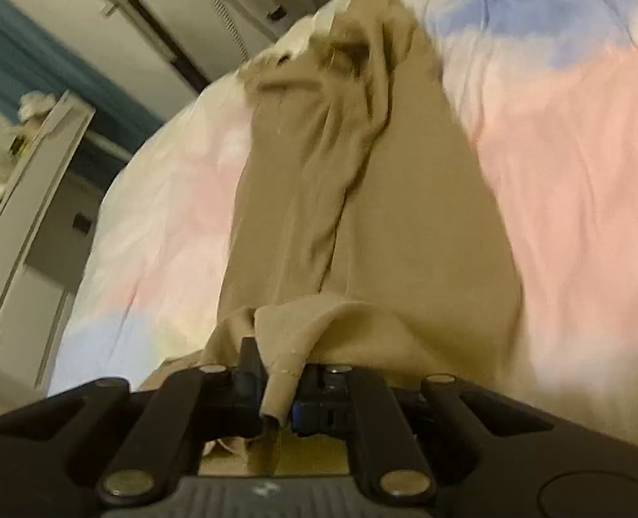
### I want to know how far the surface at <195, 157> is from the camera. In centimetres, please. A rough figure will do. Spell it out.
sixty-two centimetres

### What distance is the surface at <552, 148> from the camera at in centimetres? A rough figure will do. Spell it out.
thirty centimetres

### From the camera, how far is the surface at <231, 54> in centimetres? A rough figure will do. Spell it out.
one hundred seventy-five centimetres

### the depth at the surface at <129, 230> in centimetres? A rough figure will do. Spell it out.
sixty-five centimetres

